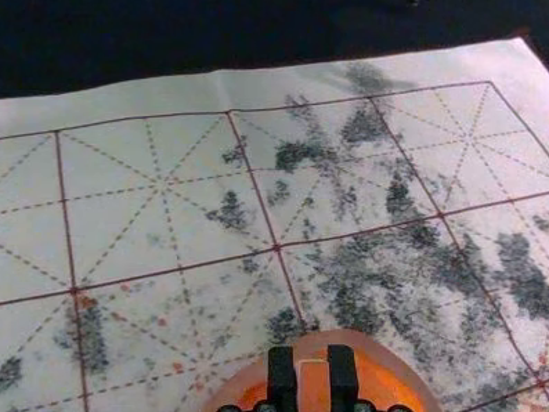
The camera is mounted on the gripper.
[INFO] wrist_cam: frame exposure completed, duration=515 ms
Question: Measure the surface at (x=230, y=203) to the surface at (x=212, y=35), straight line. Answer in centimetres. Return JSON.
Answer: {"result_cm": 14.6}

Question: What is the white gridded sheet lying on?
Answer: A dark surface

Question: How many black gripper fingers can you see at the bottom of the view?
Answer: Two

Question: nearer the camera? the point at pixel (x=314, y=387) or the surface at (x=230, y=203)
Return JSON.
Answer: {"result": "point at pixel (x=314, y=387)"}

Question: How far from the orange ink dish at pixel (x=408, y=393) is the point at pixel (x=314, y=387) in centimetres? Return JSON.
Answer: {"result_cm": 9.5}

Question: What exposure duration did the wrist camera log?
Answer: The logged exposure duration was 515 ms.

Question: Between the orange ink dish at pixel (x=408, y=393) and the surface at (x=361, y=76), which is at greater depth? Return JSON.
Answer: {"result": "surface at (x=361, y=76)"}

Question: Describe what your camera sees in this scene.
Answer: A white sheet printed with a dark red grid and dashed guide lines lies on a dark surface, with smudgy black marks across much of it and some small orange-red specks. At the bottom, two black gripper fingers are in front of a rounded orange object with a pale rim.

